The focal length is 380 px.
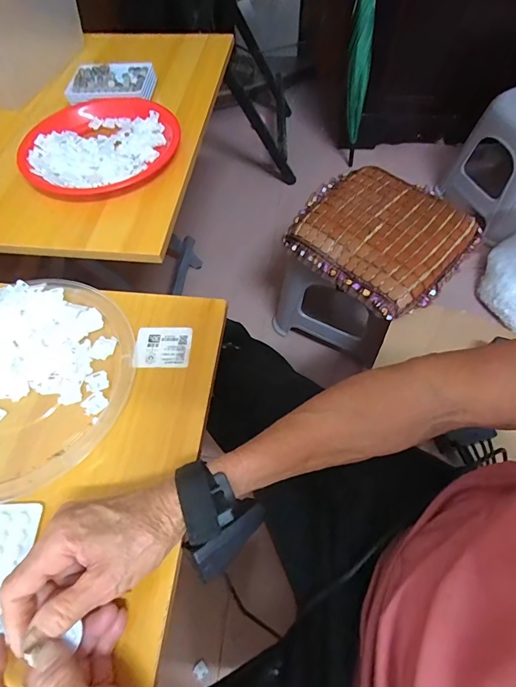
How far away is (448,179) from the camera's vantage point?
1.069 meters

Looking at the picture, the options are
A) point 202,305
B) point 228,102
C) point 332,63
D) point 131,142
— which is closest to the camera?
point 202,305

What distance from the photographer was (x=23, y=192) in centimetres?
49.8

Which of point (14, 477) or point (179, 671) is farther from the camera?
point (179, 671)

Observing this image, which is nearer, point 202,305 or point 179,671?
point 202,305

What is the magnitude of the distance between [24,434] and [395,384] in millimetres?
331

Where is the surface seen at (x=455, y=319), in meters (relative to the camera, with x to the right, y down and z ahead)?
(0.323, -0.039, 0.625)

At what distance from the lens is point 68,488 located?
0.329 meters

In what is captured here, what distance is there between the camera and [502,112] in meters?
0.851

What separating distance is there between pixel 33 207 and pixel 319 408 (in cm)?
45.0

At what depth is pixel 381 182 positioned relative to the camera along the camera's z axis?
0.734 meters

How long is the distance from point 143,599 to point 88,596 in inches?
2.23

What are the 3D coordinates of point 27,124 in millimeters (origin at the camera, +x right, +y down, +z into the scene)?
(-359, -341, 594)

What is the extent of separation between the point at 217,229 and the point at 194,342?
734 mm

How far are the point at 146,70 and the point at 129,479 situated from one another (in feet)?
1.992

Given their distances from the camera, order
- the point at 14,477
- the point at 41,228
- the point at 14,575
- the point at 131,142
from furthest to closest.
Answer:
the point at 131,142 → the point at 41,228 → the point at 14,477 → the point at 14,575

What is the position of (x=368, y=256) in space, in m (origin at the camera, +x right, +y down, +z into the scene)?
(0.190, -0.149, 0.658)

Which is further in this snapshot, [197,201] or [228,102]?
[228,102]

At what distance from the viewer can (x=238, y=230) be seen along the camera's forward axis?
1.073 meters

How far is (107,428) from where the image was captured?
35.7 centimetres

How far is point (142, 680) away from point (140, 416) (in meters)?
0.194

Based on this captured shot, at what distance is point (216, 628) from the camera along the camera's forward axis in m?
0.626

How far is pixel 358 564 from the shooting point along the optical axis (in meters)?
0.350
